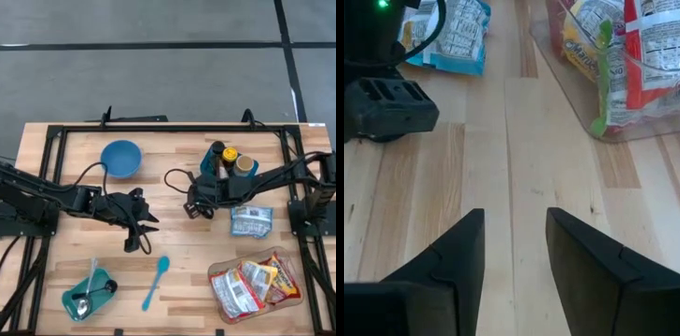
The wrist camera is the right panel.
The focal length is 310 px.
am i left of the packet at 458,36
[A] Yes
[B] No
B
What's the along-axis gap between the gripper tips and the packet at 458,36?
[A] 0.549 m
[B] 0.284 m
B
